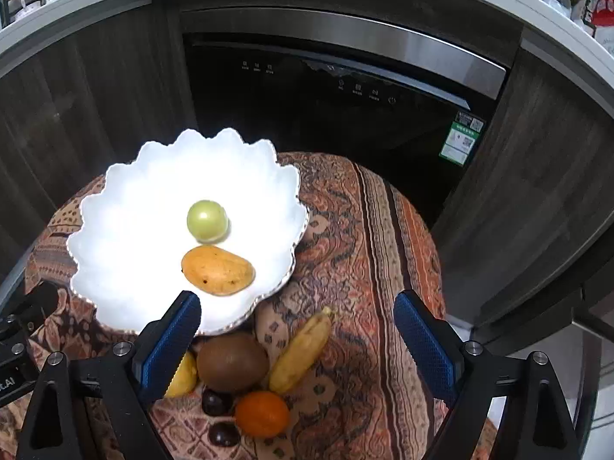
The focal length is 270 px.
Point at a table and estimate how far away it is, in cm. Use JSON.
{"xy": [380, 266], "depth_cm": 29.9}
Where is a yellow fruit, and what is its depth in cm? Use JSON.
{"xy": [183, 379], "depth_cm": 18.2}
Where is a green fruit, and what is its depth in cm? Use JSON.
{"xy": [207, 221], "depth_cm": 27.8}
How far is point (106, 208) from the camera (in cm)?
28.8
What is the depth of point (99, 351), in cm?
21.0
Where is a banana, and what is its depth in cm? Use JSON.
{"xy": [302, 349], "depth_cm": 21.9}
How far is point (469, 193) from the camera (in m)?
0.388
